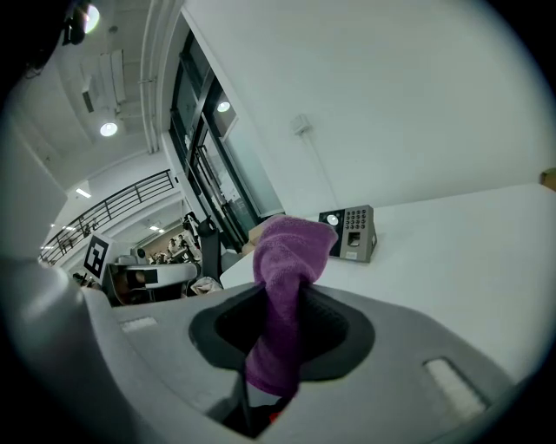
From the viewpoint of this photo, the surface at [192, 142] is 7 ft away.
The segment joining the surface at [280, 303] and the surface at [192, 142] has a length of 10 ft.
The camera is separated from the surface at [171, 127] by 9 ft.
In this image, the depth of the surface at [240, 175] is roughly 6 ft.
As far as I can tell, the surface at [167, 164] is 12 ft from the camera.
From the viewpoint of this photo, the surface at [346, 241] is 1 ft away.
Looking at the surface at [231, 303] and the surface at [280, 303], what sits nearer the lens is the surface at [231, 303].
Between the surface at [231, 303] and the surface at [171, 127], the distance is 17 ft.
